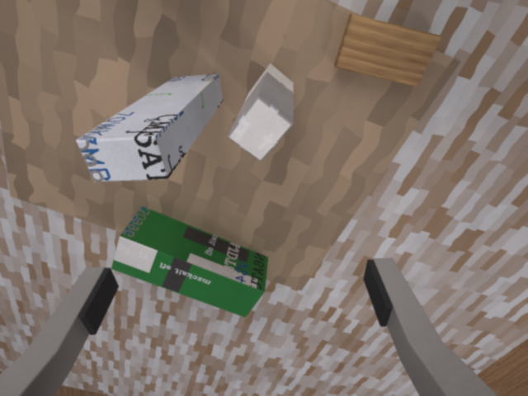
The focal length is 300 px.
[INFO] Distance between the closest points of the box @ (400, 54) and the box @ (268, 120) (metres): 0.029 m
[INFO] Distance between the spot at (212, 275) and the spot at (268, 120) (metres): 0.169 m
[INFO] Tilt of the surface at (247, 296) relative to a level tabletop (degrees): 0 degrees
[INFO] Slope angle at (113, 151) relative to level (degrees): 0 degrees
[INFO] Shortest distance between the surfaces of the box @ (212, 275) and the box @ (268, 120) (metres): 0.137 m
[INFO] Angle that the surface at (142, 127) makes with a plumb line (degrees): 0 degrees
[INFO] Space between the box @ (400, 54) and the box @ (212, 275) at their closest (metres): 0.185 m
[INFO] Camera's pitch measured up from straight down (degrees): 34 degrees
